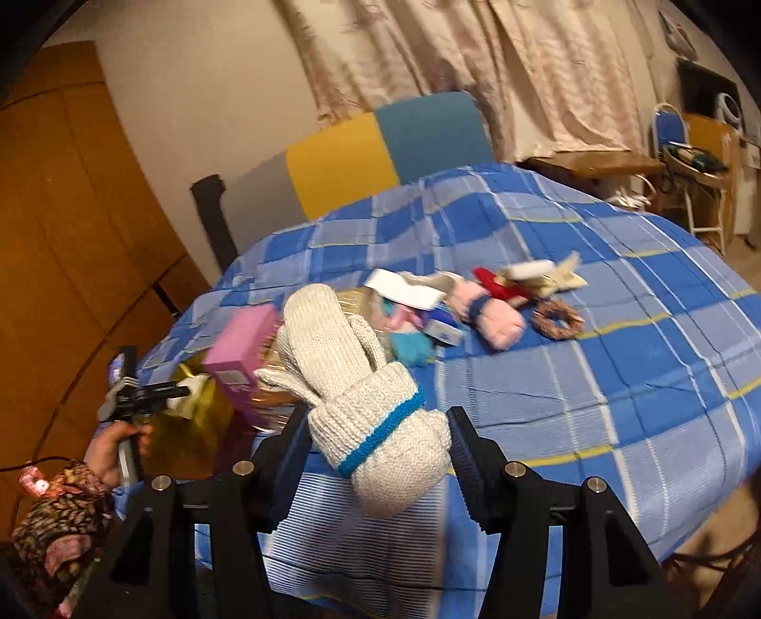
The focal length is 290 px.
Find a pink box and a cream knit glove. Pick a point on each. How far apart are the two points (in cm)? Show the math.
Pink box: pixel (233, 357), depth ≈ 27.4 cm
Cream knit glove: pixel (371, 426), depth ≈ 9.6 cm
Offset across the image ≈ 14.6 cm
Depth offset = 27.4 - 9.6 = 17.8 cm
Straight-line distance = sqrt(offset across the image^2 + depth offset^2) = sqrt(14.6^2 + 17.8^2) = 23.0 cm
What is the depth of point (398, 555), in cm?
19.4
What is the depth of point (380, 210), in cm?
87.5
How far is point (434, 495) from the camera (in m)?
0.224
